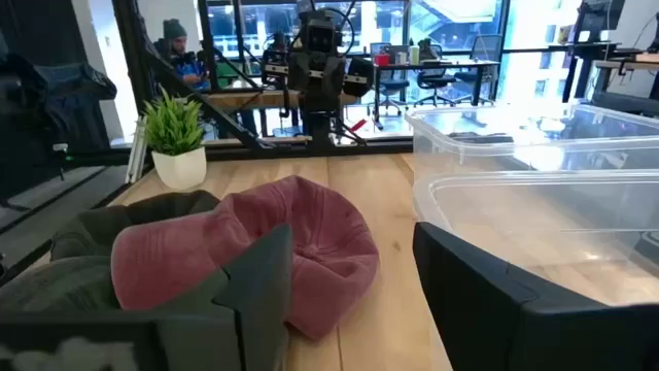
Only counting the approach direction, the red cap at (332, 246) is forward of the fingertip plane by 0.208 meters.
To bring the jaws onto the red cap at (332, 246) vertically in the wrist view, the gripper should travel 0.127 meters down.
